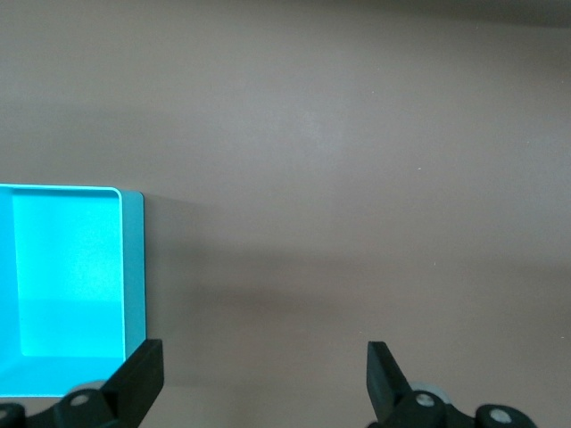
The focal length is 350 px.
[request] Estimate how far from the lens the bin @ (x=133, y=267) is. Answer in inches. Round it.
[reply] 22 inches
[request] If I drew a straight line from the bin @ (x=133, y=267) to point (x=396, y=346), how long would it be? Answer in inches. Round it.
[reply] 19 inches
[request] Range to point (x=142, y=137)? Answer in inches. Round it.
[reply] 23 inches
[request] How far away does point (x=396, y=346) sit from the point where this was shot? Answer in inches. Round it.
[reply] 25 inches
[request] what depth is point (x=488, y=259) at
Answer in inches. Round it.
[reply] 24 inches
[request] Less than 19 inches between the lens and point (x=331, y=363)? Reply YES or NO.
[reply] NO
